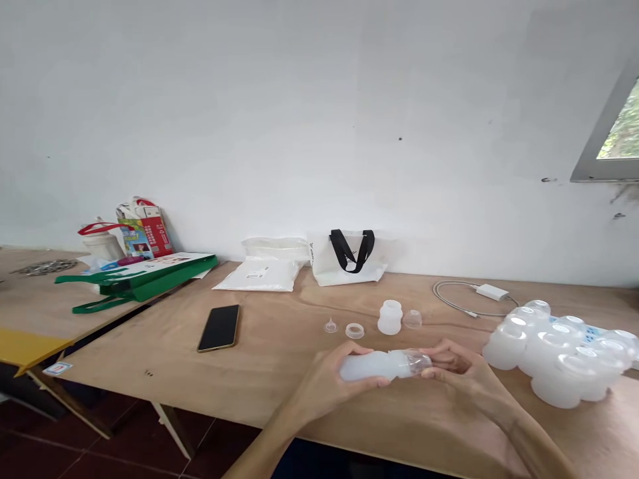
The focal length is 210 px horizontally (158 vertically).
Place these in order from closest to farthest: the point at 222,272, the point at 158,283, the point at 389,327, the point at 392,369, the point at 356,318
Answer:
1. the point at 392,369
2. the point at 389,327
3. the point at 356,318
4. the point at 158,283
5. the point at 222,272

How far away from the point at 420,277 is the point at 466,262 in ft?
0.579

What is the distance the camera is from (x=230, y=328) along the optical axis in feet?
1.741

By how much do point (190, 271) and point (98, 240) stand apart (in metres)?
0.477

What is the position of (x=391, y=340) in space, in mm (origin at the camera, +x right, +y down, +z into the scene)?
(164, 304, 475)

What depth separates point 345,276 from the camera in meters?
0.713

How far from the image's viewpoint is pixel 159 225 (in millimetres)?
907

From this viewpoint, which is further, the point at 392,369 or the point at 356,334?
the point at 356,334

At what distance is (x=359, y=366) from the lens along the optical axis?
12.17 inches

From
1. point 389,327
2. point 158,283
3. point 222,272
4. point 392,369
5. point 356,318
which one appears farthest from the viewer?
point 222,272

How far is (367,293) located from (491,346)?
1.082ft

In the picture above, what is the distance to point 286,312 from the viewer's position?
23.28 inches

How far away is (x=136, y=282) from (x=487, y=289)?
42.35 inches

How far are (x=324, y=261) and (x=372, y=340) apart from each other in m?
0.314

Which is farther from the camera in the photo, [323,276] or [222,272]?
[222,272]

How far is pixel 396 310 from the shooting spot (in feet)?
1.592

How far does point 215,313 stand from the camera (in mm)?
585

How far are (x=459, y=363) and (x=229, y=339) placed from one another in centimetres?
46.7

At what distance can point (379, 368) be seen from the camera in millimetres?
306

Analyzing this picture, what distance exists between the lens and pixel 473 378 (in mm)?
289

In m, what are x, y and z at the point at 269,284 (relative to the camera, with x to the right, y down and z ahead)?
(-0.160, 0.192, 0.685)

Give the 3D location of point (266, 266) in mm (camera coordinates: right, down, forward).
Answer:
(-200, 133, 793)
